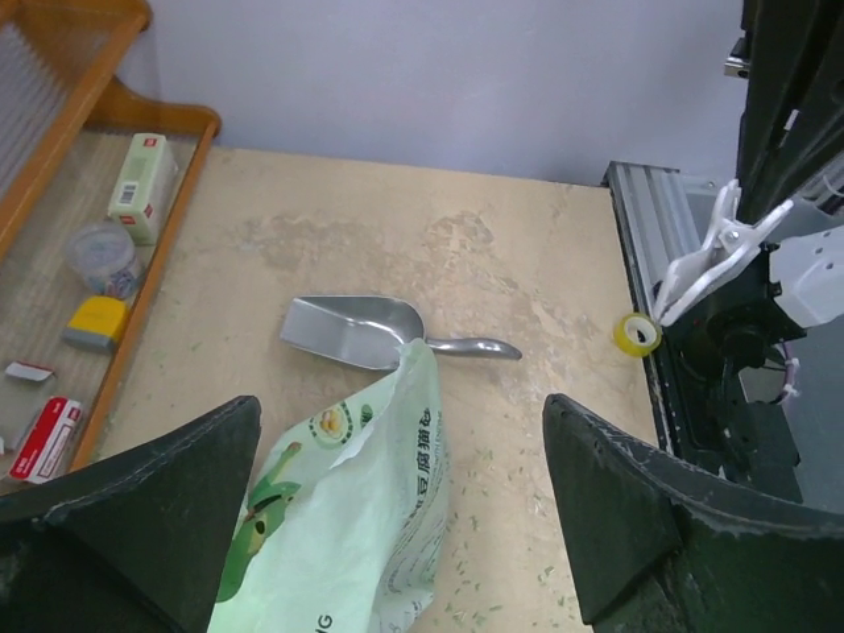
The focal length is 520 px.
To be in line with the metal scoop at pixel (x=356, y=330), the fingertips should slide 0.064 m left.
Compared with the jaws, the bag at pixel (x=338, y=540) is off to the left.
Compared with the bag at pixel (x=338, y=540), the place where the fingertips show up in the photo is higher.
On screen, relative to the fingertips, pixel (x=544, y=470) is lower.
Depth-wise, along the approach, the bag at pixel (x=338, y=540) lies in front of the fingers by 0.006 m.
